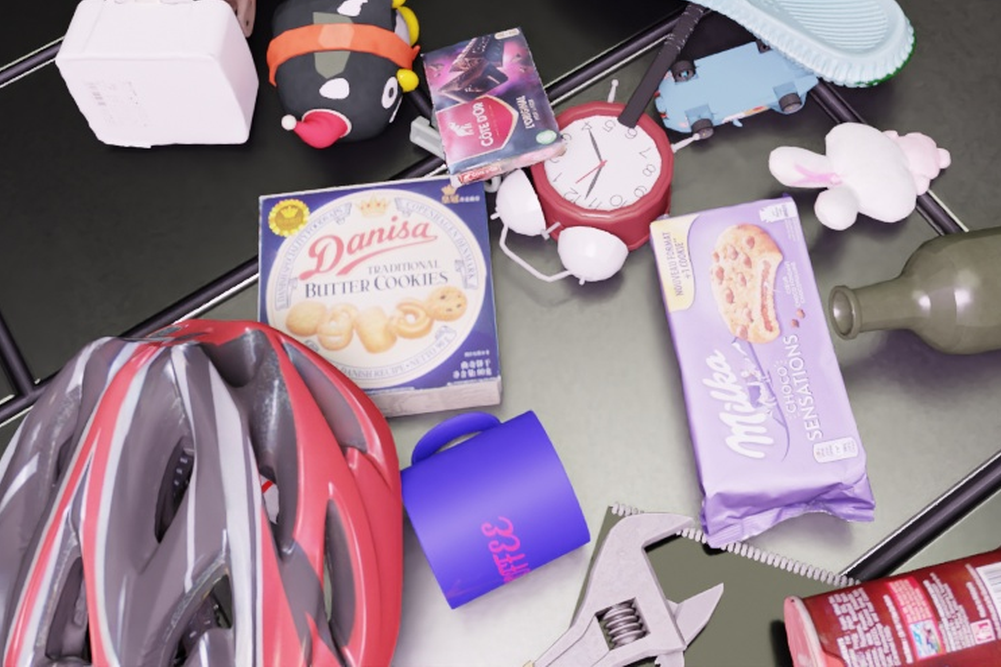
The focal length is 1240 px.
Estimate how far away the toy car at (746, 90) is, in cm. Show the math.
Opposite edges: (659, 117), (814, 73)
Actual size ≈ 11.0 cm
Size in the image = √((814 - 659)² + (117 - 73)²) = 161 px
Depth = focal length · actual size / size in the image = 1240 · 11.0 / 161 = 84.7 cm
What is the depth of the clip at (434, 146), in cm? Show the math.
Opposite edges: (410, 124), (498, 187)
Actual size ≈ 7.2 cm
Size in the image = √((498 - 410)² + (187 - 124)²) = 108 px
Depth = focal length · actual size / size in the image = 1240 · 7.2 / 108 = 82.7 cm
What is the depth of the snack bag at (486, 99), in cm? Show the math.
Opposite edges: (468, 39), (510, 171)
Actual size ≈ 9.1 cm
Size in the image = √((510 - 468)² + (171 - 39)²) = 139 px
Depth = focal length · actual size / size in the image = 1240 · 9.1 / 139 = 81.2 cm
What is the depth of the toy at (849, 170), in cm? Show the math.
Opposite edges: (774, 177), (949, 152)
Actual size ≈ 11.5 cm
Size in the image = √((949 - 774)² + (177 - 152)²) = 177 px
Depth = focal length · actual size / size in the image = 1240 · 11.5 / 177 = 80.6 cm
